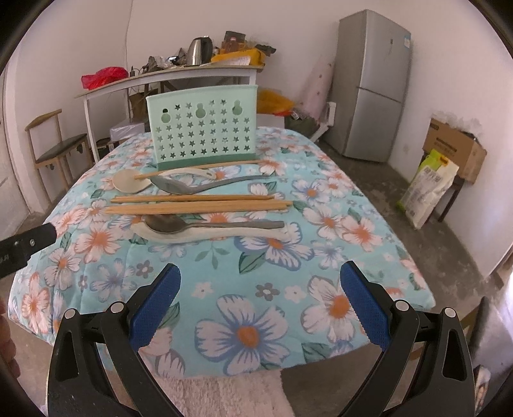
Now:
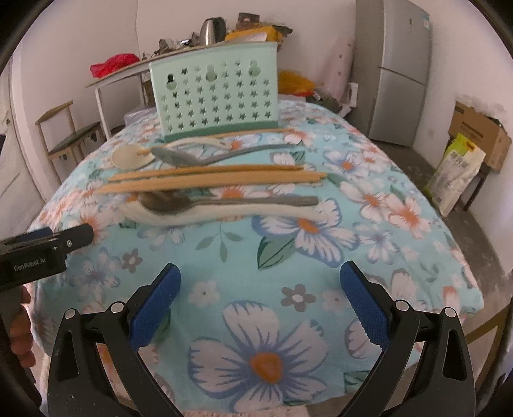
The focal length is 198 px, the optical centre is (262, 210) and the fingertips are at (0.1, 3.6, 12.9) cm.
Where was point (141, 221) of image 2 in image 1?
[149, 239]
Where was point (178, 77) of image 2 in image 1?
[172, 112]
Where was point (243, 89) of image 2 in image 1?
[227, 126]
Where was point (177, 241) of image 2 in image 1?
[180, 255]
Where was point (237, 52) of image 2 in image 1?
[223, 92]
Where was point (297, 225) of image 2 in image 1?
[267, 243]
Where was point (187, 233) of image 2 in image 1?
[188, 249]
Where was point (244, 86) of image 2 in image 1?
[228, 123]
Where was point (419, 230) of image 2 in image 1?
[370, 244]
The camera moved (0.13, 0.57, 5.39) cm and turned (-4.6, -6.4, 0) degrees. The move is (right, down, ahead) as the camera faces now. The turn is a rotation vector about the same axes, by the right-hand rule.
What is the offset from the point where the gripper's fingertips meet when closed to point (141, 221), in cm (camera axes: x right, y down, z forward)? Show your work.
Same point in image 1: (149, 239)
Lens distortion: large, but it has little effect on this depth
Without the rotation = (149, 239) rotated by (4.6, 6.4, 0) degrees = (177, 222)
Shift in x = 177 - 141 = 36 px
Pixels from centre = 177 - 262 = -85 px
Depth = (focal length * move right - pixels from centre * move ahead) / shift = (198 * 0.13 - (-85) * 5.39) / 36 = (25.74 - (-458.15)) / 36 = 483.89 / 36 = 13.4 cm
Right of the camera ≈ -9.5 cm
Down from the camera ≈ 0.9 cm
From the fingertips = (right, down, depth) - fingertips = (-9.5, 0.9, 13.4) - (0.1, 3.6, 12.9) = (-9.6, -2.7, 0.5) cm
Between the fingers? no
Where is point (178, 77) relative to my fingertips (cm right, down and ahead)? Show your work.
Same point in image 1: (172, 112)
Lens distortion: too large to triangulate
Estimated depth ≈ 20.8 cm
Right of the camera ≈ -11.6 cm
Down from the camera ≈ -18.4 cm
From the fingertips = (right, down, depth) - fingertips = (-11.6, -18.4, 20.8) - (0.1, 3.6, 12.9) = (-11.7, -22.0, 7.9) cm
Between the fingers? no
